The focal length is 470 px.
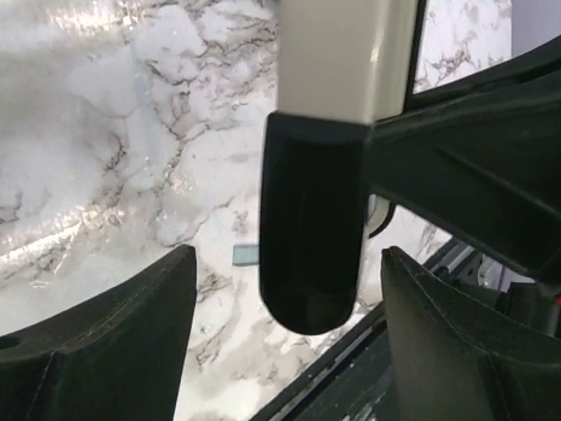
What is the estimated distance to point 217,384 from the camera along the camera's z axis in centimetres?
31.3

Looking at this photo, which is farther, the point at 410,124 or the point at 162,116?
the point at 162,116

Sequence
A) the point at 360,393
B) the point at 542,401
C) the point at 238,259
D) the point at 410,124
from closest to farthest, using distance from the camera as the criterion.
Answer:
the point at 542,401 < the point at 410,124 < the point at 238,259 < the point at 360,393

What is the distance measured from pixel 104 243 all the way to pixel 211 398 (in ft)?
0.434

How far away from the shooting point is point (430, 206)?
15.4 centimetres

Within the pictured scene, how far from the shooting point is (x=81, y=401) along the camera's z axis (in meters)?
0.075

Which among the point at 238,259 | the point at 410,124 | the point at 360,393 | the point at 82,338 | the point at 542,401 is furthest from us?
the point at 360,393

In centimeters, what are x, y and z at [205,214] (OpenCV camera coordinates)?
(-4.5, 0.2, 28.8)

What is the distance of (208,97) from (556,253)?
0.663ft

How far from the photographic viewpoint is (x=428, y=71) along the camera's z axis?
0.470 m

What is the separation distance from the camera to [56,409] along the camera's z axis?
0.222 feet

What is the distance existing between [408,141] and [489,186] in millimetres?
29

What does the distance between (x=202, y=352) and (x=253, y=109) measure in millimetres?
157

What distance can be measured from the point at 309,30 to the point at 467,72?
1.668ft

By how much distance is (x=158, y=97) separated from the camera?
254mm

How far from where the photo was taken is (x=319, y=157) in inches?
4.20

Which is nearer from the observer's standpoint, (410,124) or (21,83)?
(410,124)

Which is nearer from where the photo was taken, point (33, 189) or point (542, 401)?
point (542, 401)

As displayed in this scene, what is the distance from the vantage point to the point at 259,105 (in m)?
0.308

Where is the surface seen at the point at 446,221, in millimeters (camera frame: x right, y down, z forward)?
(55, 4, 154)

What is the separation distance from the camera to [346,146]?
104 millimetres

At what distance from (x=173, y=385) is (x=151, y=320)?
27mm

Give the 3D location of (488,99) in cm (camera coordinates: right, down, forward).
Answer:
(6.1, -3.2, 13.3)
